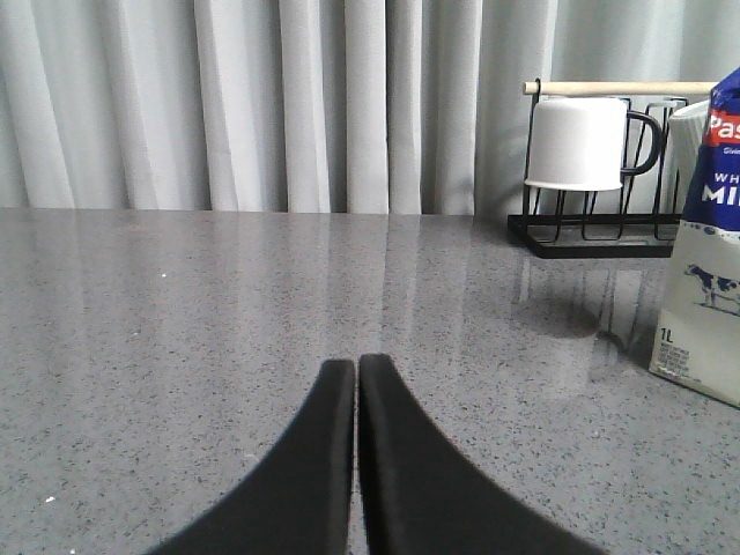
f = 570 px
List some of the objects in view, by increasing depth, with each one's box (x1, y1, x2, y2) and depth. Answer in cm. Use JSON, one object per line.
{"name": "blue and white carton", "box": [650, 68, 740, 406], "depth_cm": 35.2}
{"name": "white enamel mug", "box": [524, 97, 661, 192], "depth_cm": 55.6}
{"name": "black metal rack", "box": [508, 79, 713, 259], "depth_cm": 70.1}
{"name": "white curtain", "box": [0, 0, 740, 216], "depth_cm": 73.8}

